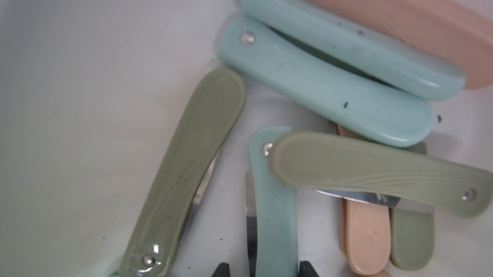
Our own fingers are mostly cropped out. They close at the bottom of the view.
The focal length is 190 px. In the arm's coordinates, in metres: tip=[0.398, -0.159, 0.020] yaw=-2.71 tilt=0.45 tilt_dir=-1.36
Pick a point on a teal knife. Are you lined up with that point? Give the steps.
Teal knife: at (272, 212)
Spot straight below the gripper: (256, 269)
Error right in the picture ≈ 0.005 m
Error up in the picture ≈ 0.031 m
Picture right, in the arm's axes = (cos(yaw), sin(yaw)) = (cos(-2.71), sin(-2.71)) = (-0.908, -0.418)
Picture up, in the arm's axes = (-sin(yaw), cos(yaw)) = (0.418, -0.908)
Move = error right · picture right + error up · picture up = 0.005 · (-0.908, -0.418) + 0.031 · (0.418, -0.908) = (0.008, -0.030) m
Goal = tip + move = (0.398, -0.159) + (0.008, -0.030) = (0.406, -0.189) m
Length of the move = √(0.008² + (-0.030)²) = 0.031 m
Lined up (within 0.02 m)? 0.031 ≥ 0.02, so no
